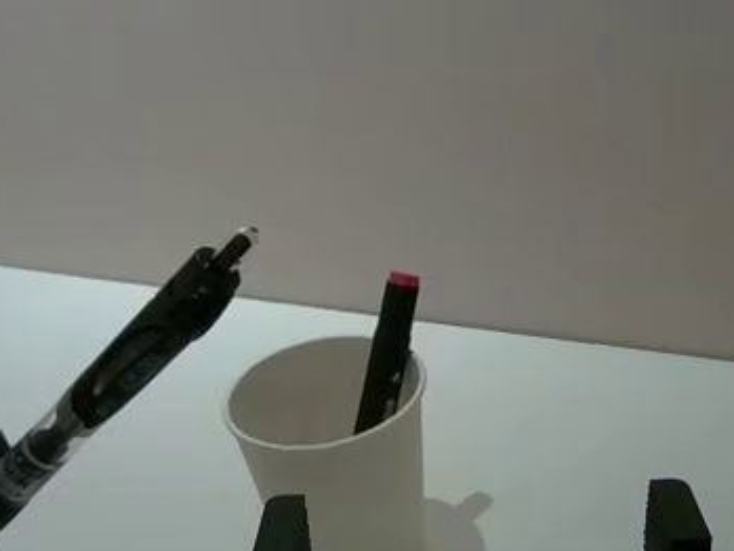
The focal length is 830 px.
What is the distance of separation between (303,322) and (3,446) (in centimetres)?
44.6

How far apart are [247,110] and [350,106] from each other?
0.289 ft

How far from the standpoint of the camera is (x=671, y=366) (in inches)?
21.04

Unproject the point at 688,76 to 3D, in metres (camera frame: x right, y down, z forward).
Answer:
(0.186, -0.115, 0.460)

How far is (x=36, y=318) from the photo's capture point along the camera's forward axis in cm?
72.6

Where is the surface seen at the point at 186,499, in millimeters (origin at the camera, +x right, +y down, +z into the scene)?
(-104, 130, 495)

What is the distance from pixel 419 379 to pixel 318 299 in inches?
12.53

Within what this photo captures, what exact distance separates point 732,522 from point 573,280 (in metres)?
0.201

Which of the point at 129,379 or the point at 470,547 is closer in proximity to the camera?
the point at 129,379

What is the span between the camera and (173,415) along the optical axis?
1.890 feet

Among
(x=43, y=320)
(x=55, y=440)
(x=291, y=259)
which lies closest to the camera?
(x=55, y=440)

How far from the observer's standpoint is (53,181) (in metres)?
0.753

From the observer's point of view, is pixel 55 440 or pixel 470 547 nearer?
pixel 55 440

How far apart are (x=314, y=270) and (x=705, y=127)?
320mm

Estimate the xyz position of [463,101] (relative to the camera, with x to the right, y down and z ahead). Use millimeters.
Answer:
(64, -113, 537)

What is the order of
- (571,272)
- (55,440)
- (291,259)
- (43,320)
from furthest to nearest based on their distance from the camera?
(43,320) → (291,259) → (571,272) → (55,440)

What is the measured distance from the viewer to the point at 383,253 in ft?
2.052

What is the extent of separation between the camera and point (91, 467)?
538 millimetres

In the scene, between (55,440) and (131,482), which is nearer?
(55,440)

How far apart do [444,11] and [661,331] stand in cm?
25.4

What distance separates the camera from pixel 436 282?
0.614 meters

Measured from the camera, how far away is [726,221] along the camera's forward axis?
1.601 ft

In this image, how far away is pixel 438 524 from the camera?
442 mm
